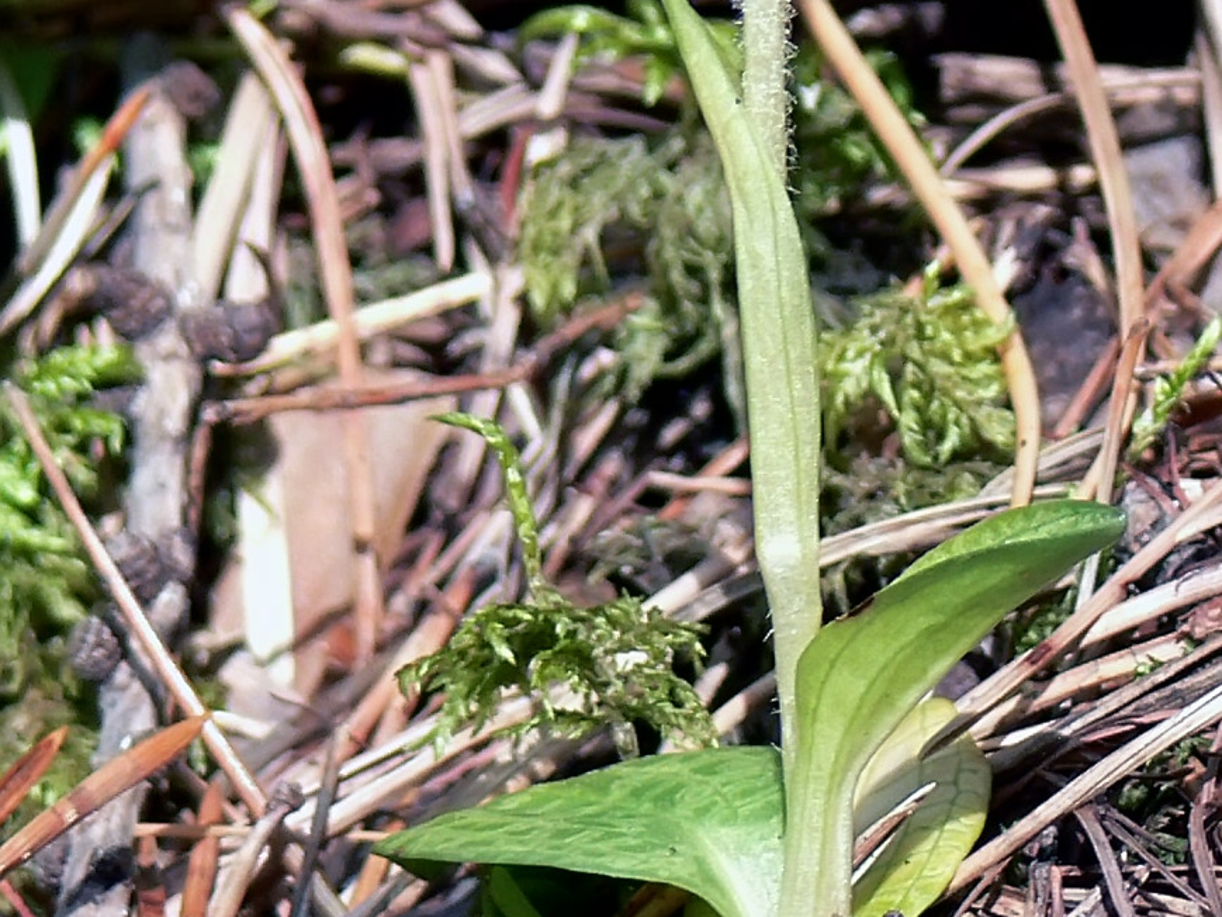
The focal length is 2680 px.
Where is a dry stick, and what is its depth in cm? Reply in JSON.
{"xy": [151, 518], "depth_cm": 24.0}
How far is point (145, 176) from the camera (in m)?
0.26
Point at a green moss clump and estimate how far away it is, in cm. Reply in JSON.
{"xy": [570, 667], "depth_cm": 21.0}
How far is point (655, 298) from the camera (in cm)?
24.6
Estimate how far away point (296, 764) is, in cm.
23.2
